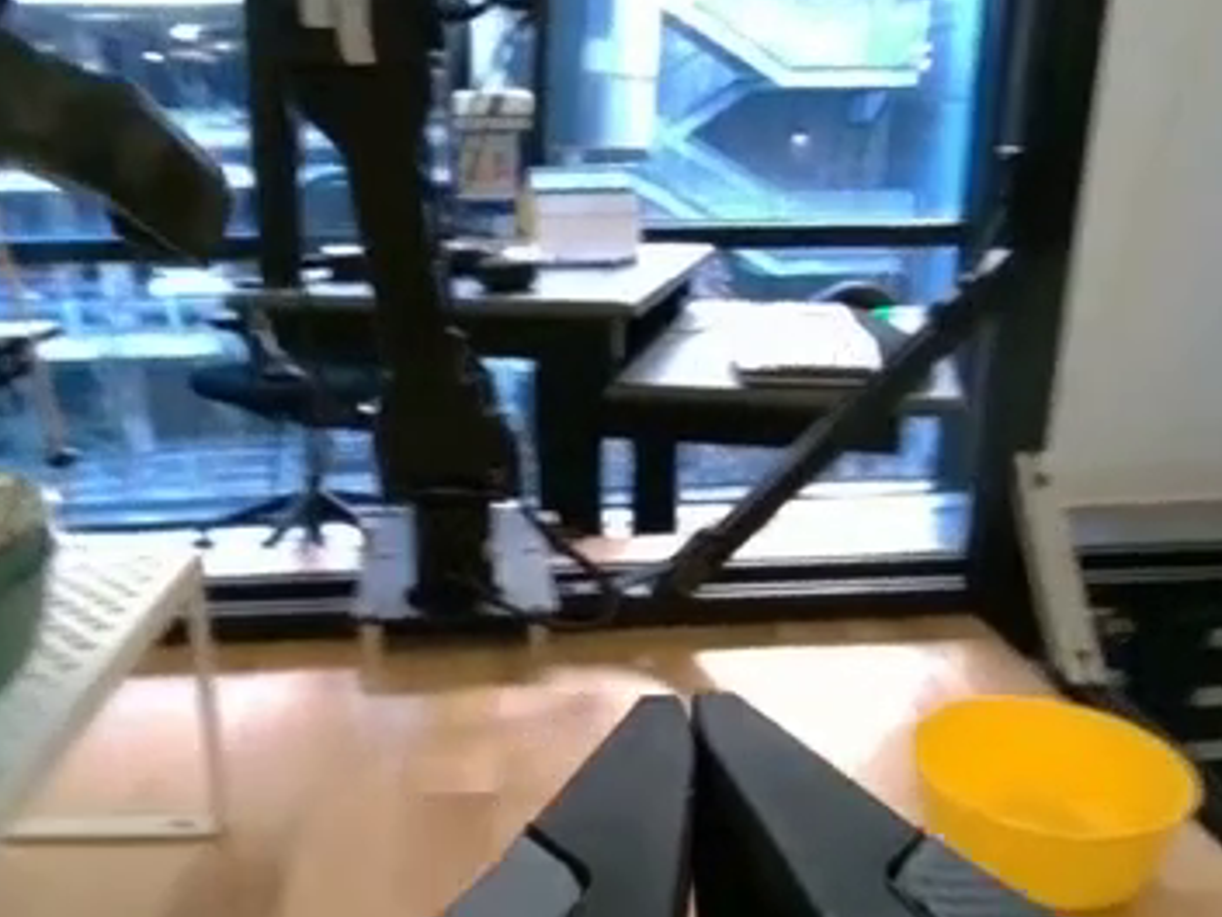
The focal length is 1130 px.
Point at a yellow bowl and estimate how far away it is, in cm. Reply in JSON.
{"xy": [1060, 786], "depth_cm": 52.5}
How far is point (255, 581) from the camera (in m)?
0.788
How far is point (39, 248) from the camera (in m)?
2.925
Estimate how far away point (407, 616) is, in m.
0.720
